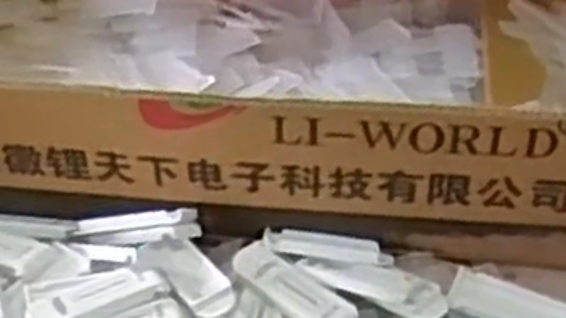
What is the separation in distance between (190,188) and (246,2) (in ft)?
0.631

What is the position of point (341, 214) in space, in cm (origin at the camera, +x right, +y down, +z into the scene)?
(2.6, 2.5, 47.6)

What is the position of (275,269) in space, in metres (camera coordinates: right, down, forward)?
(-0.003, 0.047, 0.460)

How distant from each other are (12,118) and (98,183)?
1.90 inches

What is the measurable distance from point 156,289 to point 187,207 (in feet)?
0.175

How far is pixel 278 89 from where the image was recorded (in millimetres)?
554

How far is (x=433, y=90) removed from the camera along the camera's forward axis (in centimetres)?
55.4

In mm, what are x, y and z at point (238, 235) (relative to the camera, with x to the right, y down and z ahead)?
(-20, 35, 487)

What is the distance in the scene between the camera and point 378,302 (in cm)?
45.3

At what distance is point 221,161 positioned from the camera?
459mm

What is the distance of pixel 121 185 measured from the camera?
47.5 centimetres

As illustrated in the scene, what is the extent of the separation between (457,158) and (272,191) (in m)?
0.082

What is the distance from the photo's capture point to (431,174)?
453 mm

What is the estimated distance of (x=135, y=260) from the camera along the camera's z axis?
44.6cm

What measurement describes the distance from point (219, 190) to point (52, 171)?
0.251 ft

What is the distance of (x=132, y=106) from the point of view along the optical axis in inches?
17.51

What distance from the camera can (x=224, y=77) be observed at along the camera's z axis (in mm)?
559

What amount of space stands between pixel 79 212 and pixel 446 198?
6.56 inches
